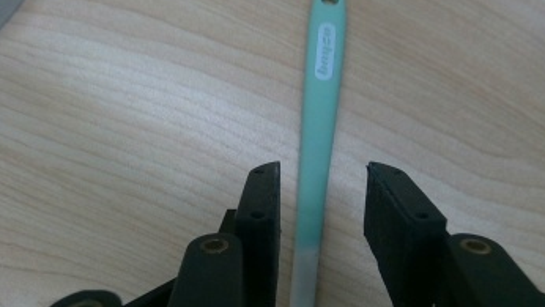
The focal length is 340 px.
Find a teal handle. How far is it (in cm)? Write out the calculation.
Pixel: (320, 112)
Edges: (303, 113), (334, 115)
Apparent size = √((334 − 303)² + (115 − 113)²) = 31 px
True size ≈ 1.2 cm
Depth = focal length × true size ÷ apparent size = 340 × 1.2 ÷ 31 = 13.2 cm
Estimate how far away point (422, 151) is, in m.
0.14
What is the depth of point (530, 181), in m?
0.14
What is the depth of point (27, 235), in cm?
12.8
